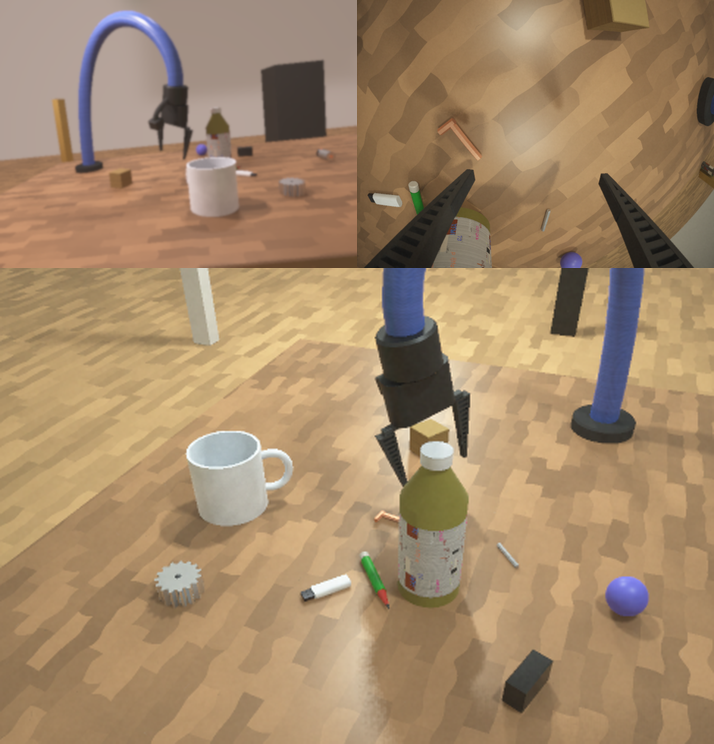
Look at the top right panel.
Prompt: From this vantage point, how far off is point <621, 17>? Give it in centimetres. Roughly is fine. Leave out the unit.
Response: 9

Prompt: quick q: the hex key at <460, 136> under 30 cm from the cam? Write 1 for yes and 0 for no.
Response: 1

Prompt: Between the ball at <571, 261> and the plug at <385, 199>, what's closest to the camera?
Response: plug

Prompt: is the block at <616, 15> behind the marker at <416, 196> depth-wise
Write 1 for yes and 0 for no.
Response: 0

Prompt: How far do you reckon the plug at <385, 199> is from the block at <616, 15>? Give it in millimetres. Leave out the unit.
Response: 286

